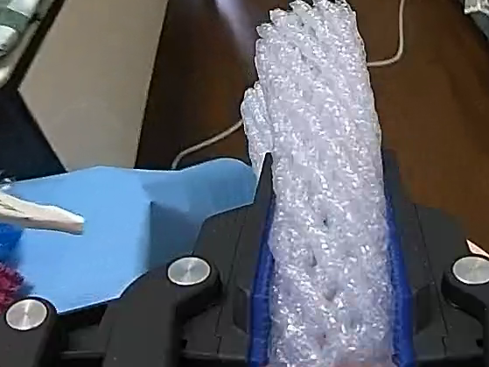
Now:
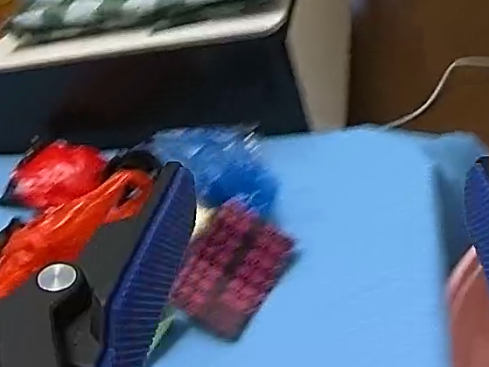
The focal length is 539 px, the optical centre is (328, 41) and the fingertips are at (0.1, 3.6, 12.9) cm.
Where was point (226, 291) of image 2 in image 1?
out of view
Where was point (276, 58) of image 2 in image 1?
[13, 108]
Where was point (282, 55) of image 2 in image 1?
[19, 105]
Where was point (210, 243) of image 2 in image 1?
out of view
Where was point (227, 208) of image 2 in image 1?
out of view
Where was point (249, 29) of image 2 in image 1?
out of view
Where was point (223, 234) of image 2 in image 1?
out of view
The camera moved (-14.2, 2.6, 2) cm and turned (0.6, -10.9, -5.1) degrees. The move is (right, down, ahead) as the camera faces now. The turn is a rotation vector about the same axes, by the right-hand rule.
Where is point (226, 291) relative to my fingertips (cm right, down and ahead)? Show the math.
In image 1: out of view, so can't triangulate
Depth by eye ≈ 28.8 cm
Right of the camera ≈ -6.0 cm
Down from the camera ≈ 14.7 cm
From the fingertips = (right, down, depth) - fingertips = (-6.0, 14.7, 28.8) - (0.1, 3.6, 12.9) = (-6.1, 11.1, 15.9) cm
Between the fingers? no
